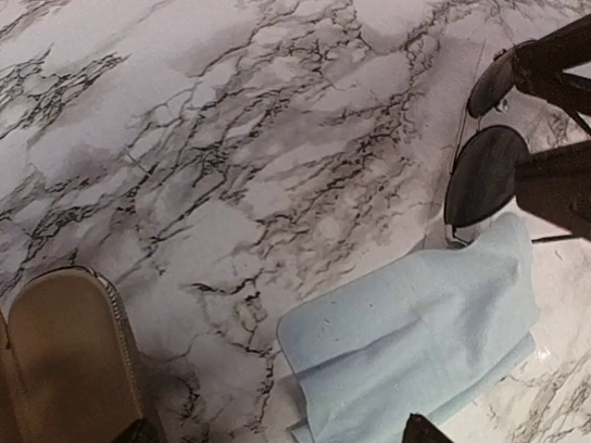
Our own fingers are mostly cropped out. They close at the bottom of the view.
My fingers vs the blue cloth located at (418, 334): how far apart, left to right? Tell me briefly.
Best guess: 6.6 centimetres to the right.

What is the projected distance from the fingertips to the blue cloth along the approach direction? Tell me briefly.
Approximately 6.6 centimetres.

